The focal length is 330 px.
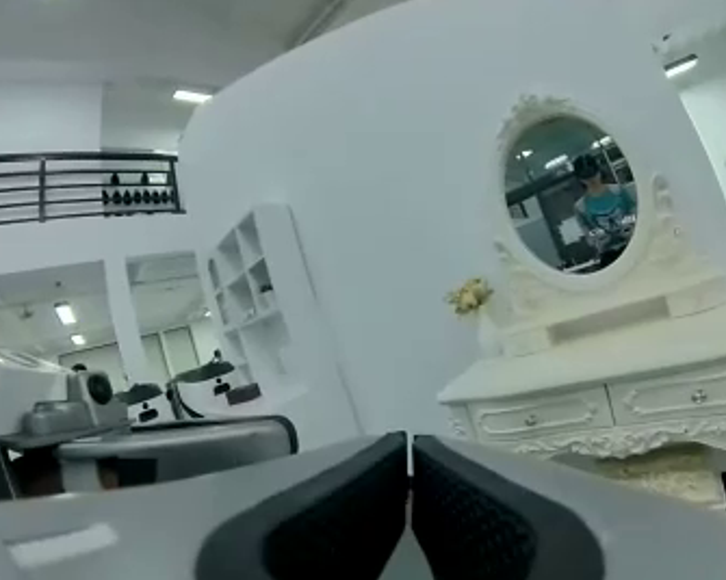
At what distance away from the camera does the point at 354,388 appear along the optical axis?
6.274 ft

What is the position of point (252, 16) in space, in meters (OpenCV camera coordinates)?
(-1.696, -3.858, 3.821)

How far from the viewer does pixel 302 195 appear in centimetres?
194.7

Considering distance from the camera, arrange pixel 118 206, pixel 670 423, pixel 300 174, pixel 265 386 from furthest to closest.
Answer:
pixel 118 206
pixel 265 386
pixel 300 174
pixel 670 423

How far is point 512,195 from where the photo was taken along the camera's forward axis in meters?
1.085

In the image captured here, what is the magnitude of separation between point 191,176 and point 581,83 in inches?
144.15

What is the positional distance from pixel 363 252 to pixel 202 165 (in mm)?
2385

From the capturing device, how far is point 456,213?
1248 millimetres

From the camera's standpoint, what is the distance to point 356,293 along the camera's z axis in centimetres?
175.5

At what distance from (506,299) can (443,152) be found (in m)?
0.643

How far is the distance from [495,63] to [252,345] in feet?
7.154

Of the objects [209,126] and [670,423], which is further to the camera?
[209,126]

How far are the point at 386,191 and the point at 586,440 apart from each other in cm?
126.1

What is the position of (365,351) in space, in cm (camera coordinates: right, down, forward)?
(0.9, 33.7, 178.5)

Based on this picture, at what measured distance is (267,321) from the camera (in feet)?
6.790

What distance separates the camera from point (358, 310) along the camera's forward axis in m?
1.769

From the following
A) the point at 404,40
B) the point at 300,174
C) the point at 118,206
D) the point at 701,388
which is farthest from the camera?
the point at 118,206

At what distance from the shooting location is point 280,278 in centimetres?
192.4

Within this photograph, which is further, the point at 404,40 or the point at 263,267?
the point at 263,267

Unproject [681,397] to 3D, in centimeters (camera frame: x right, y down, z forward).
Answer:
(66.5, 23.8, 49.0)

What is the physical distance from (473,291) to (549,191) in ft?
1.483

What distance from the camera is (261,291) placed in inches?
79.76
